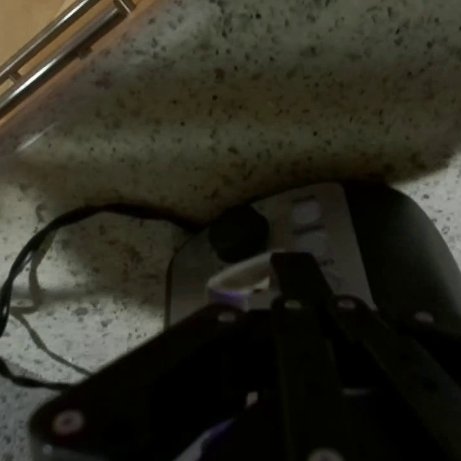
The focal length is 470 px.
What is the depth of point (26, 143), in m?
0.239
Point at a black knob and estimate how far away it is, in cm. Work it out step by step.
Pixel: (239, 233)
Edge pixels: (211, 245), (267, 220)
Span in the image = sqrt((267 - 211)**2 + (245 - 220)**2) = 61 px
Physical span ~ 2.9 cm
Depth = focal length * physical span / span in the image = 470 * 2.9 / 61 = 22.3 cm
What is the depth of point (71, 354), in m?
0.379
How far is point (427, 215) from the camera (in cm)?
27.0
